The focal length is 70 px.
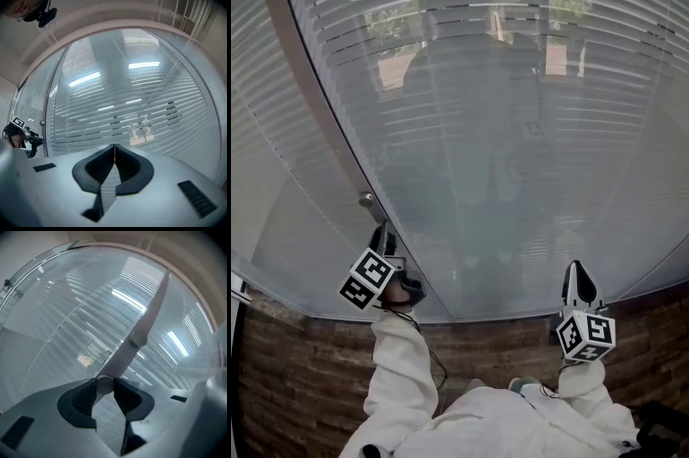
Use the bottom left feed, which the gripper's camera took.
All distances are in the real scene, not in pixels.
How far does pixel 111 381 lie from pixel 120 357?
0.042 meters

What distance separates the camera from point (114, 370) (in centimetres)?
11.9

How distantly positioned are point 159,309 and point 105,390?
0.743ft

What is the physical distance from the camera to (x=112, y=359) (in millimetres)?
113

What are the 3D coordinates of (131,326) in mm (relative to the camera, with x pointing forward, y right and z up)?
(149, 42, 41)

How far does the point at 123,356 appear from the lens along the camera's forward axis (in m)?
0.116

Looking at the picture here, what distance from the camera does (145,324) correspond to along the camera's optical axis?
0.146m

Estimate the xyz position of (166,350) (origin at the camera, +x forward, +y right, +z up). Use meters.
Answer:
(0.146, 0.130, -0.013)

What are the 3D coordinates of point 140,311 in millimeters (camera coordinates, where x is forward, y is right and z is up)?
(158, 71, 82)

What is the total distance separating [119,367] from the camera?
11.6 centimetres

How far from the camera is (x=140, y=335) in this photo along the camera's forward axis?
0.121 metres

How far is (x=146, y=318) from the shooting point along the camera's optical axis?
0.148 m

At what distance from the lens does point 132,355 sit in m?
0.120

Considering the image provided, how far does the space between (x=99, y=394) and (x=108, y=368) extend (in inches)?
2.07

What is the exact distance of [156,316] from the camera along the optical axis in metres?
0.156
